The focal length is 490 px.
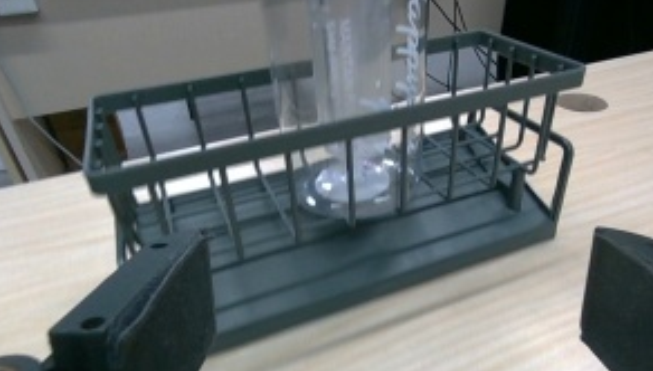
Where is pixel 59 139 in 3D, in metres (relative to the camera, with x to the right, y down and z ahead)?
(-0.921, -0.155, 1.758)

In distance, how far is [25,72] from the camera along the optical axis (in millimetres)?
1372

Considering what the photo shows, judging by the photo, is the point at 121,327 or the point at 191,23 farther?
the point at 191,23

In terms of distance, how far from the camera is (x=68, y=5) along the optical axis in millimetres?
1334

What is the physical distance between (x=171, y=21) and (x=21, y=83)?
43.1cm

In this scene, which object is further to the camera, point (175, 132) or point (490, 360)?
point (175, 132)

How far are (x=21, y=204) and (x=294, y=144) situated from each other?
27.4 cm

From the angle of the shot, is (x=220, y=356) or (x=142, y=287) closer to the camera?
(x=142, y=287)

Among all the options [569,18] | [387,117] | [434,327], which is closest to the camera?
[387,117]

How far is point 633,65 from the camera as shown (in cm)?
56.3

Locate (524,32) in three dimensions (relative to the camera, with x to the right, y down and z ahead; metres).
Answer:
(0.656, -0.505, 1.593)

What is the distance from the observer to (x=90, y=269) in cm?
29.8

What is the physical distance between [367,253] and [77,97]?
1.419 metres

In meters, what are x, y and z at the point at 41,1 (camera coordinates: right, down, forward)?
(-0.716, -0.463, 1.308)

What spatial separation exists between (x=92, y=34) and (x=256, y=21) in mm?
448

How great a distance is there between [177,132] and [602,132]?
6.044ft

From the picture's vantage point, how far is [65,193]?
382 mm

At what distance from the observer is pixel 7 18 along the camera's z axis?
130.0cm

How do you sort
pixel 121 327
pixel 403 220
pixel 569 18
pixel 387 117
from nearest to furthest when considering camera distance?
pixel 121 327
pixel 387 117
pixel 403 220
pixel 569 18

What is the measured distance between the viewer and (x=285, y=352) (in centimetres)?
23.1

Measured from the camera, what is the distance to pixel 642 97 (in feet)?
1.558

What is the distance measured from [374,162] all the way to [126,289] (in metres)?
0.167

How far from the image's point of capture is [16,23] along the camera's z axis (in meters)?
1.313
